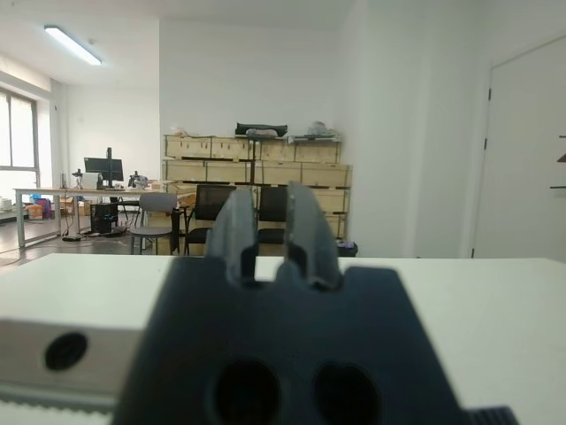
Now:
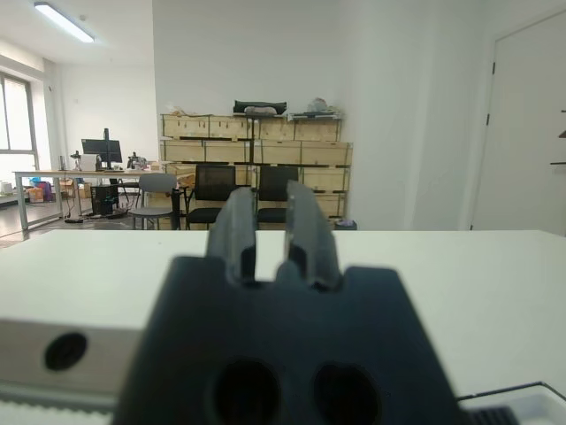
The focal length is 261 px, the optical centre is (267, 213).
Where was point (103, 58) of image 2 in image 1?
[109, 81]
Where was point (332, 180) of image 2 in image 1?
[332, 201]
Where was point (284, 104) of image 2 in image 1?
[285, 127]
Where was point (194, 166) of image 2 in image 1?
[195, 185]
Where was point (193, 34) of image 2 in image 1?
[197, 60]
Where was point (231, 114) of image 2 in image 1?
[233, 136]
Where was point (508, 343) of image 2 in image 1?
[529, 388]
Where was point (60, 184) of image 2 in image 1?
[60, 201]
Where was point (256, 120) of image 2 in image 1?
[257, 142]
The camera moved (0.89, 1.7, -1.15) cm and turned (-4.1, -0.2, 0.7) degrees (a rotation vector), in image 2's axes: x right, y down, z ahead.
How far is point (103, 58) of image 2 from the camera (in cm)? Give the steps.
Same point in image 1: (109, 81)
Lens distortion: small
With the camera's turn undone = (109, 81) rotated by (4.1, 0.2, -0.7) degrees = (102, 59)
Shift in x = 102 − 103 = -1 px, too small to triangulate
Depth ≈ 398.9 cm
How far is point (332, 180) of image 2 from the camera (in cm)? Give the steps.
Same point in image 1: (332, 201)
Lens distortion: small
With the camera's turn undone = (332, 201) rotated by (4.1, 0.2, -0.7) degrees = (333, 181)
Shift in x = 333 − 332 = 1 px, too small to triangulate
Depth ≈ 280.1 cm
